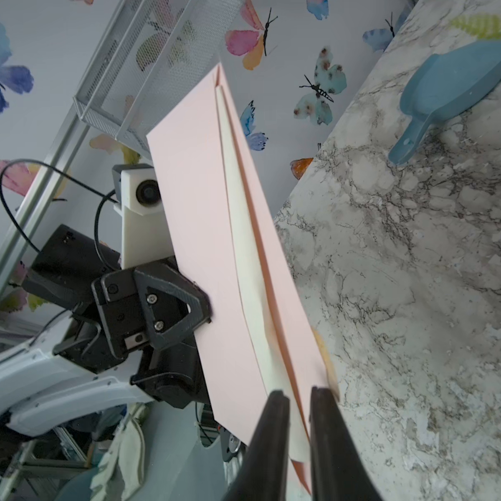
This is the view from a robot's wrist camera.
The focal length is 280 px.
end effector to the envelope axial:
6.5 cm
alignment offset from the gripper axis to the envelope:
left by 3.7 cm, up by 2.2 cm
